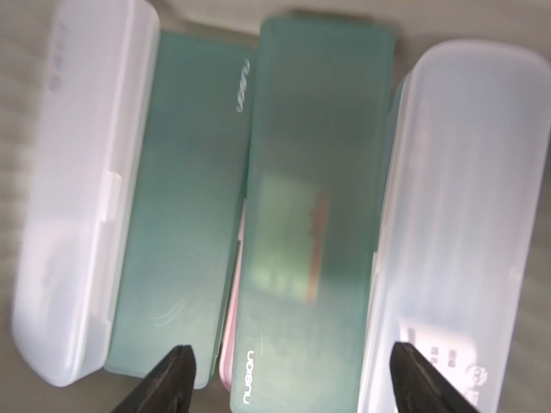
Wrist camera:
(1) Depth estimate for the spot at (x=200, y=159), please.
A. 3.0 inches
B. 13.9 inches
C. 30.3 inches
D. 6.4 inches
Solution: D.
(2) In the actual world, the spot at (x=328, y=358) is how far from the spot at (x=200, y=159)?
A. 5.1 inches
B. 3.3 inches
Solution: A.
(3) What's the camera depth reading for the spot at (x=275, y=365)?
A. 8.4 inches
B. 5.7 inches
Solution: B.
